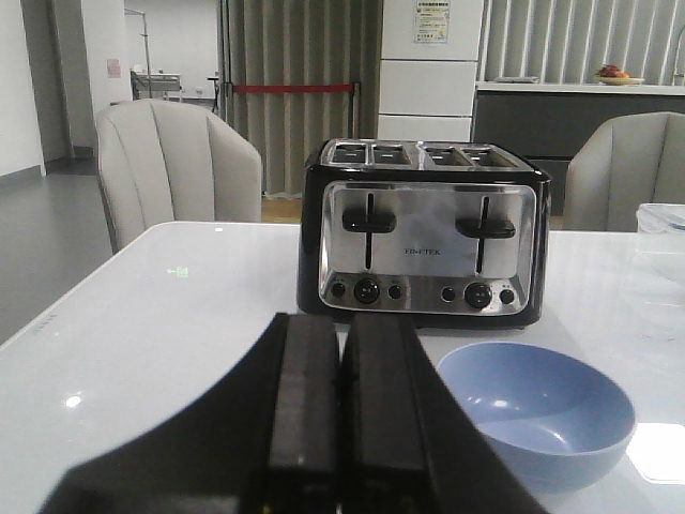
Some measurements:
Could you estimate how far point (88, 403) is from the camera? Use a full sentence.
The camera is separated from point (88, 403) by 43.5 cm.
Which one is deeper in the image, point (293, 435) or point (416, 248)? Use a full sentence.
Given point (416, 248) and point (293, 435), the farther one from the lens is point (416, 248).
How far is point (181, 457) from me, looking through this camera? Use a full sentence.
The z-distance from the camera to point (181, 457) is 6.5 cm.
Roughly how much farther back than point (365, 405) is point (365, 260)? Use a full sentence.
With point (365, 405) set to zero depth, point (365, 260) sits at 45.8 cm.
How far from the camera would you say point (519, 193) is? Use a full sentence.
The distance from the camera to point (519, 193) is 51.2 cm.
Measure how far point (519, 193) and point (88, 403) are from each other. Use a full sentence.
distance from point (519, 193) to point (88, 403) is roughly 42.8 cm
